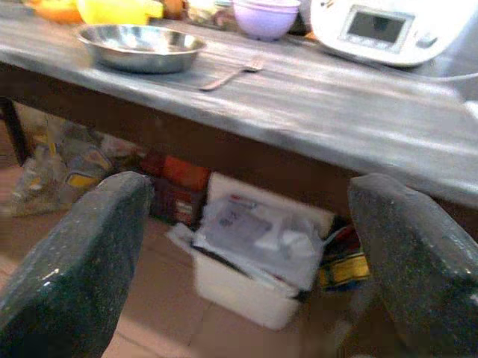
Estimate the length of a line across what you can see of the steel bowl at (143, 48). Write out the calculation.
True size ≈ 12.9 cm
Opposite edges: (85, 45), (198, 52)
Apparent size = √((198 − 85)² + (52 − 45)²) = 113 px
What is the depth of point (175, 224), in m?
1.113
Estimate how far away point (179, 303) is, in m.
0.872
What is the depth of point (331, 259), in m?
0.860
